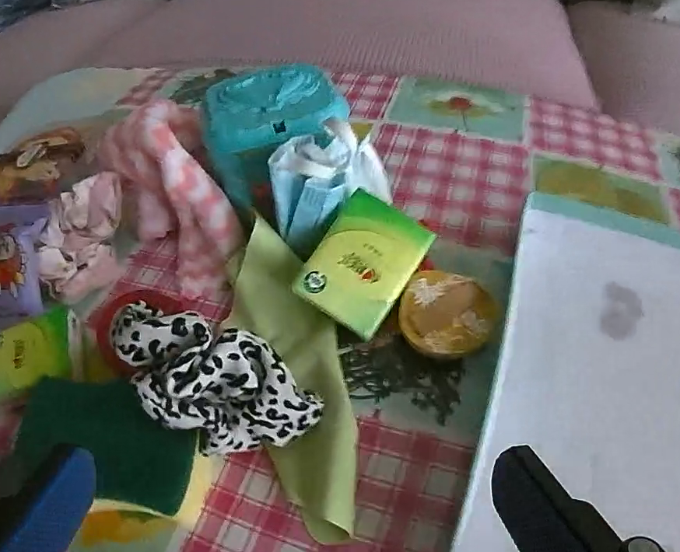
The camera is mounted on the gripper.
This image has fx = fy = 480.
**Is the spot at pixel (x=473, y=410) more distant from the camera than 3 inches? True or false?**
True

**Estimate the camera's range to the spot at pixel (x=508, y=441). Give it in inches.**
8.0

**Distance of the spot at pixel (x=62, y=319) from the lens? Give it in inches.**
9.4

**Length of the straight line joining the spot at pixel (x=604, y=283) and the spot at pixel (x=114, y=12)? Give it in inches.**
39.1

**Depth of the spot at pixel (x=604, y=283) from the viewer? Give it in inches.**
10.1

